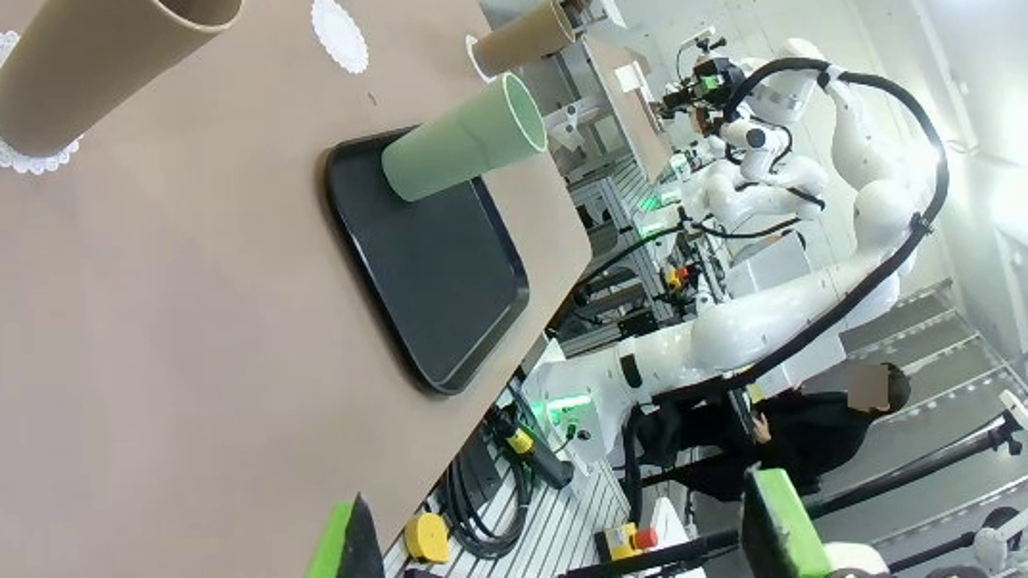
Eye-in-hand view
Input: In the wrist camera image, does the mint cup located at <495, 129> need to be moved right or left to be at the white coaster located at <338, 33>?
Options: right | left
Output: left
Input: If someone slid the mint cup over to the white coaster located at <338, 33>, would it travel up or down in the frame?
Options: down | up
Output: up
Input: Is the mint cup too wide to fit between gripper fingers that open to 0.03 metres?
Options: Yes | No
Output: Yes
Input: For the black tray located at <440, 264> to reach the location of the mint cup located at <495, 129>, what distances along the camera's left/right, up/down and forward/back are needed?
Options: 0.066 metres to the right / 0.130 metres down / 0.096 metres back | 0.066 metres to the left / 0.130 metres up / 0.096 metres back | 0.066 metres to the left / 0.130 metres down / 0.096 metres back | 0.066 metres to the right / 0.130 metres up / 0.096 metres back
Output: 0.066 metres to the right / 0.130 metres up / 0.096 metres back
